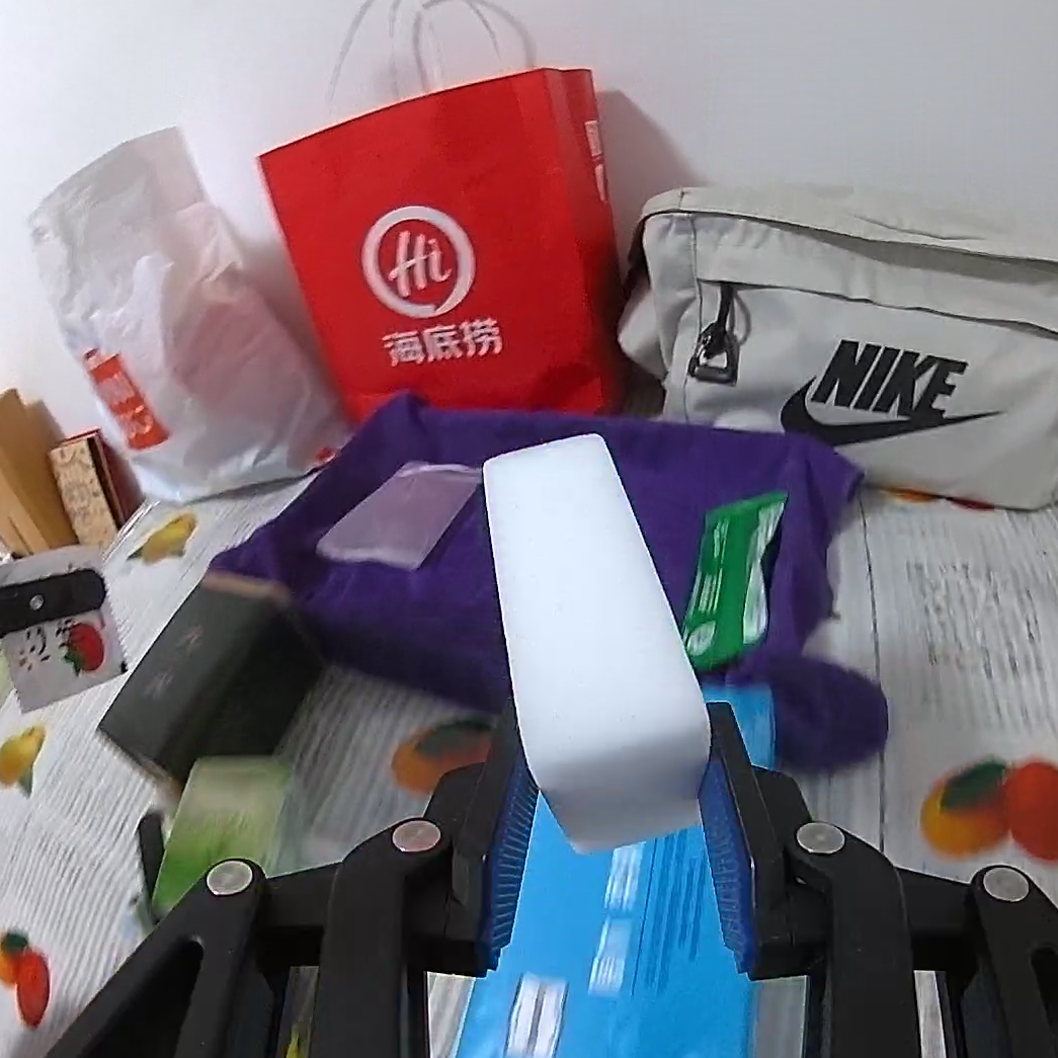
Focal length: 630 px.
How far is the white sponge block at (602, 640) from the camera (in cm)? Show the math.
True size ≈ 3.1 cm
Endpoints: (508, 663), (675, 623)
Size in pixels = √((675 − 508)² + (663 − 623)²) = 172 px
Depth = focal length × true size ÷ size in pixels = 630 × 3.1 ÷ 172 = 11.4 cm
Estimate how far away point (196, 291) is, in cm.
37.1
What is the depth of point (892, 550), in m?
0.35
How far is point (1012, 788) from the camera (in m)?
0.23
